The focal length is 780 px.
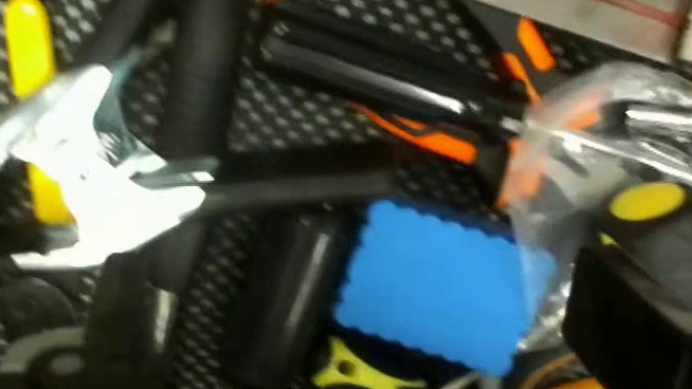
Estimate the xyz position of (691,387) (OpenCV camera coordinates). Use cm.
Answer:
(5.3, 3.0, 12.6)

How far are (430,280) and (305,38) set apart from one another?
0.288 feet

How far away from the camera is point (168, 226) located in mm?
241

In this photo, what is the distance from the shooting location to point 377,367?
0.910ft

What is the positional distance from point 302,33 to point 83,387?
6.45 inches

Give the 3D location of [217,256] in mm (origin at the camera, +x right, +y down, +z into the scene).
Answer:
(-46, 22, 273)

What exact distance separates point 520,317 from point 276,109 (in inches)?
4.17

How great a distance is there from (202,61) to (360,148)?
2.32 inches

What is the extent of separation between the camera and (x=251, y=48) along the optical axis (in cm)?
24.7

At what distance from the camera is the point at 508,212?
263 mm

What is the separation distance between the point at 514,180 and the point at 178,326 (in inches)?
4.95

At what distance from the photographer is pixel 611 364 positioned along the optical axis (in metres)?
0.149

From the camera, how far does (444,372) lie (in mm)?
283

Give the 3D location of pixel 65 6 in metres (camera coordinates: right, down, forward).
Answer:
(-0.089, -0.059, 0.242)

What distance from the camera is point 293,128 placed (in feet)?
0.859

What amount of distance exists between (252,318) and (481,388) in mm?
89

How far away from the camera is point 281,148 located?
0.257 metres

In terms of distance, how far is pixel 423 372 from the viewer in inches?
11.12
